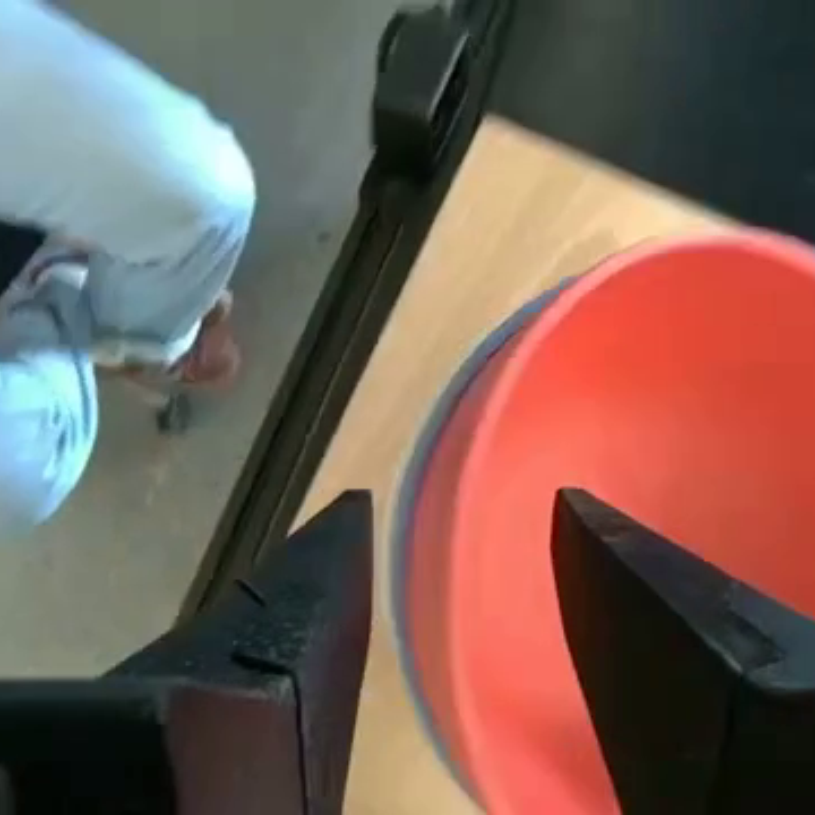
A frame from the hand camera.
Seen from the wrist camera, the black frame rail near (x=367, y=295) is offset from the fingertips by 2.9 cm to the left.
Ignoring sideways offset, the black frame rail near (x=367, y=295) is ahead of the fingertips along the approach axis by 21.6 cm.
